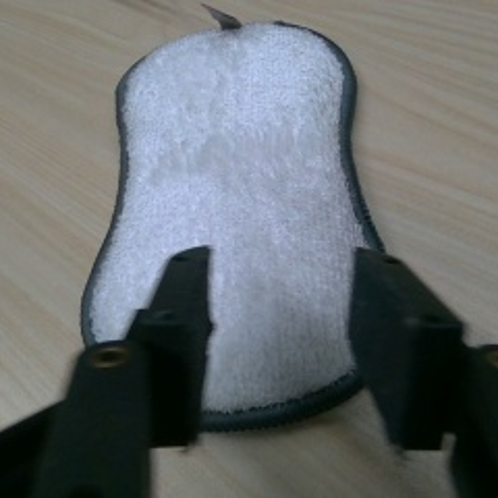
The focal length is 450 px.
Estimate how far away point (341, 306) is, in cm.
13.5
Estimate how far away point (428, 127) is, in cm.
17.3
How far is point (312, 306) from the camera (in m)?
0.138
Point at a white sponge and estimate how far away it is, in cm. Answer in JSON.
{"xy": [237, 98], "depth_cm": 18.3}
